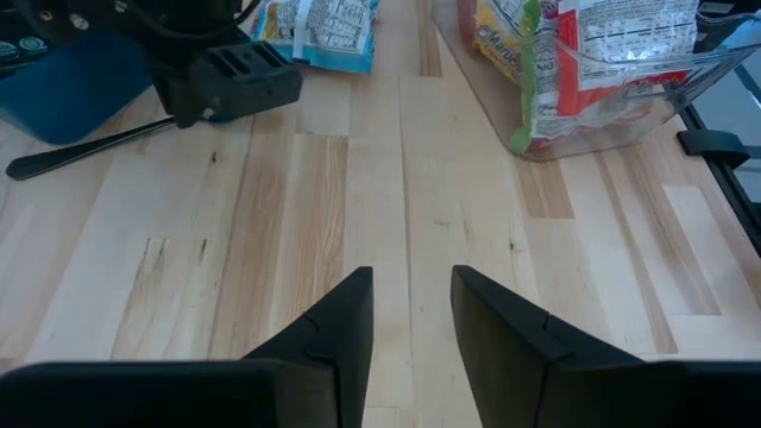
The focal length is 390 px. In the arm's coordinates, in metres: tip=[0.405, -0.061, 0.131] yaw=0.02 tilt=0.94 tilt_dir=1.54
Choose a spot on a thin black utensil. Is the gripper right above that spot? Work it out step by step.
Thin black utensil: at (32, 165)
Going straight down, the gripper lands at: (386, 384)
Gap right in the image ≈ -0.258 m
Gap up in the image ≈ 0.140 m
Image right, in the arm's axes = (cos(yaw), sin(yaw)) = (cos(0.02), sin(0.02)) = (1.000, 0.020)
Image up, in the arm's axes = (-sin(yaw), cos(yaw)) = (-0.020, 1.000)
Move = gap right · image right + gap up · image up = -0.258 · (1.000, 0.020) + 0.140 · (-0.020, 1.000) = (-0.261, 0.135) m
Goal = tip + move = (0.405, -0.061) + (-0.261, 0.135) = (0.144, 0.074) m
Distance to move = √((-0.261)² + 0.135²) = 0.294 m
Lined up (within 0.02 m)? 0.294 ≥ 0.02, so no
